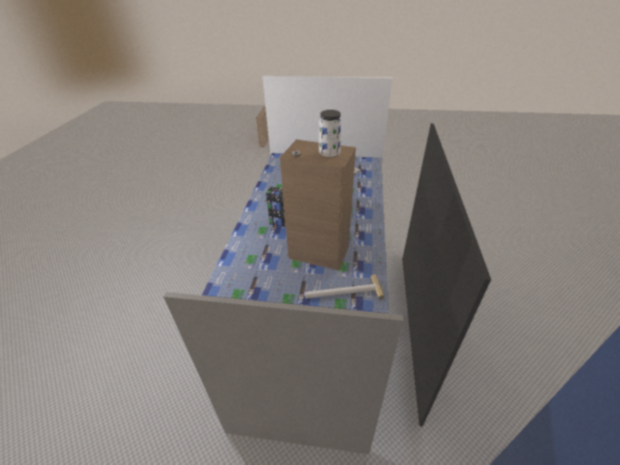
Please compute the straight-line distance between the spot at (315, 244) and the jar near (329, 133). In m, please.
approx. 0.47 m
How far from the spot at (313, 167) is the hammer near (350, 290)? In m, please.
approx. 0.50 m
Report the depth value at the spot at (276, 200). In m, please.
approx. 1.60 m
The spot at (553, 371) is further than the spot at (313, 167) by how much? In m, please.
approx. 0.86 m
I want to know how far the jar near (329, 133) is from the camera. In m, please.
approx. 1.13 m
What distance is the hammer near (350, 290) from the camera at? In m, please.
approx. 1.34 m
the depth at the spot at (107, 307)? In m, please.
approx. 2.48 m
